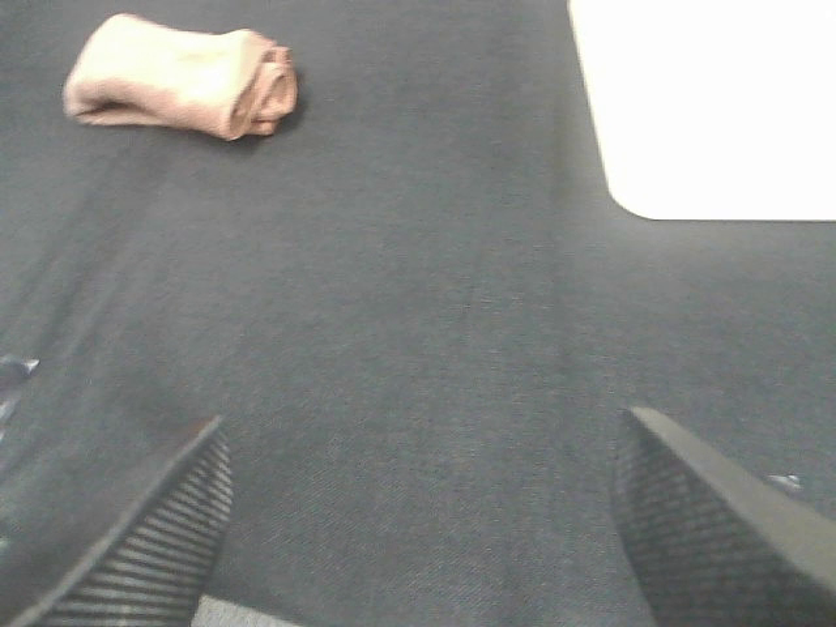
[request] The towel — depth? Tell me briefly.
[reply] The distance from the camera to the towel is 482 mm.
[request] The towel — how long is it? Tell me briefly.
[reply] The maximum extent of the towel is roughly 170 mm.
